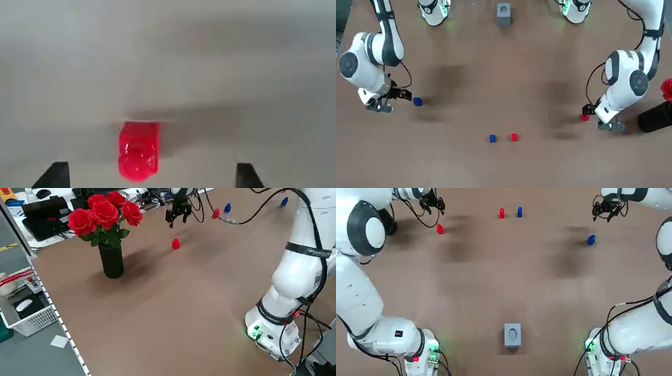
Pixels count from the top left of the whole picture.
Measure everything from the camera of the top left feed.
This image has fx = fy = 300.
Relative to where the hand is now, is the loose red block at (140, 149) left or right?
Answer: Left.
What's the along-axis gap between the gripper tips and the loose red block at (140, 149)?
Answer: About 68 millimetres.
